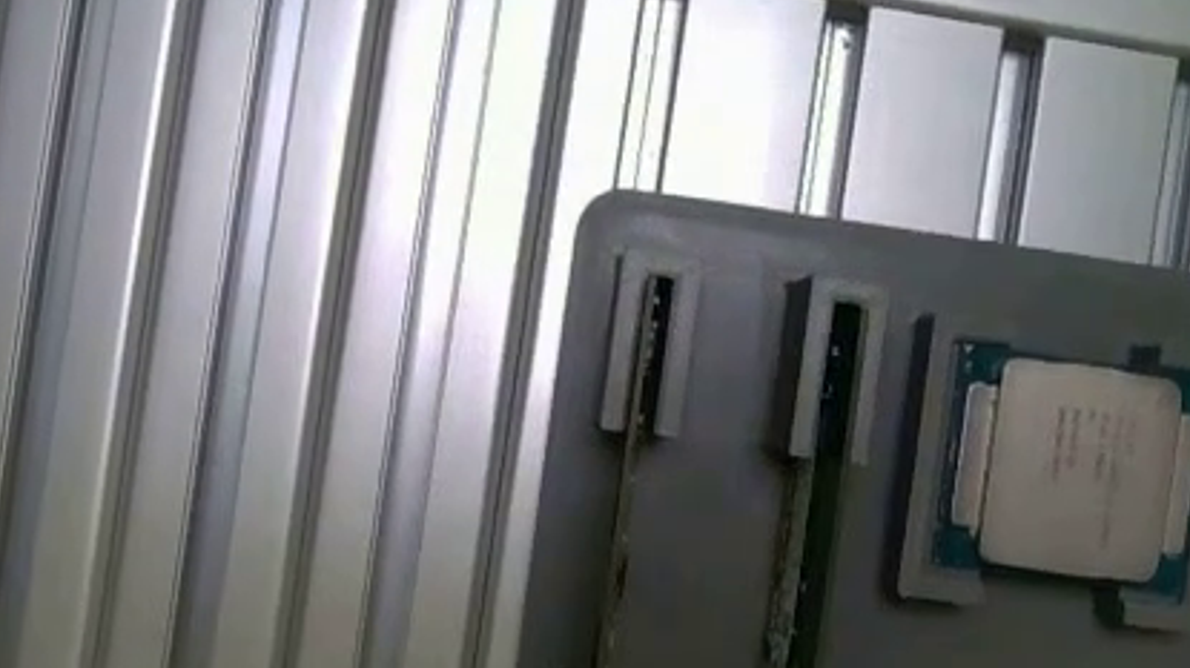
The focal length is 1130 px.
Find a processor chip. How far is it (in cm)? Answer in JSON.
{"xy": [1073, 457], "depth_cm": 22.3}
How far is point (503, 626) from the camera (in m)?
0.241
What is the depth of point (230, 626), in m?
0.238
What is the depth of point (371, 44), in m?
0.242
